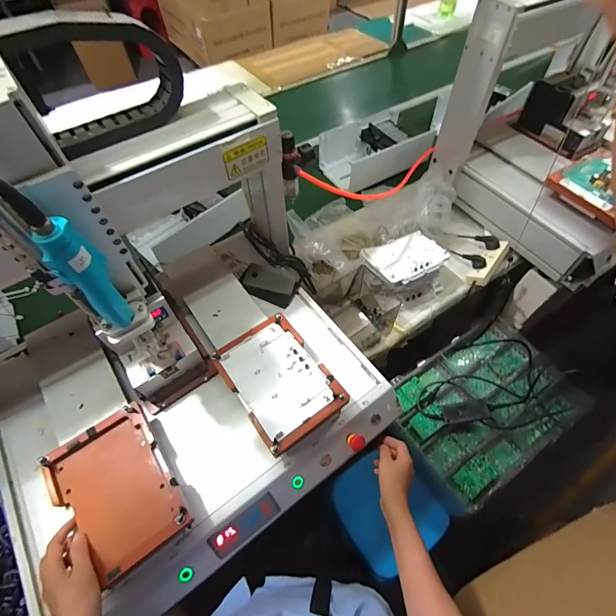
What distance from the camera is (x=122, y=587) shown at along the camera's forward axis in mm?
502

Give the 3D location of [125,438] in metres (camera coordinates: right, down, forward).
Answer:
(-0.299, 0.213, 0.573)

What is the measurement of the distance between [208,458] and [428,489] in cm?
59.3

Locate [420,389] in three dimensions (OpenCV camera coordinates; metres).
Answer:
(0.314, 0.228, 0.979)

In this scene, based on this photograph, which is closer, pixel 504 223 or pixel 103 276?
pixel 103 276

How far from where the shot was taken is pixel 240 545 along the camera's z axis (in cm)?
56.5

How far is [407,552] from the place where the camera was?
0.498 metres

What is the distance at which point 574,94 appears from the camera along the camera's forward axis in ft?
3.077

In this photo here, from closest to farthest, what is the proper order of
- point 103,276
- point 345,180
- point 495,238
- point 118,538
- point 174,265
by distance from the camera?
point 103,276 < point 118,538 < point 174,265 < point 495,238 < point 345,180

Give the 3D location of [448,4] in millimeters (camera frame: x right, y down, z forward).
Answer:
(762, -1643, 1899)

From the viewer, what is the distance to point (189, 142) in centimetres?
53.5

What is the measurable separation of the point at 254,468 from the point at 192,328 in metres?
0.308

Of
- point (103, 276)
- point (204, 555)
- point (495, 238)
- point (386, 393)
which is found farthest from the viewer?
point (495, 238)

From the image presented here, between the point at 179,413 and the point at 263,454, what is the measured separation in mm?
181

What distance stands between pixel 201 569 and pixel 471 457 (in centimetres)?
69.3

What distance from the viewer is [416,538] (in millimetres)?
506

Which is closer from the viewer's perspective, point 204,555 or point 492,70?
point 204,555

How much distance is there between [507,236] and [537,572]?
0.784 meters

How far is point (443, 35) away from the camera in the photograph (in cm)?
193.8

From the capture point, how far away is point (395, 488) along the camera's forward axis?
0.572 meters

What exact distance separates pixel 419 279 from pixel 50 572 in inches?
33.07

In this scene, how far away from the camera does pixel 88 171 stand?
1.581ft

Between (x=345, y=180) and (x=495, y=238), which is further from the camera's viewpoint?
(x=345, y=180)
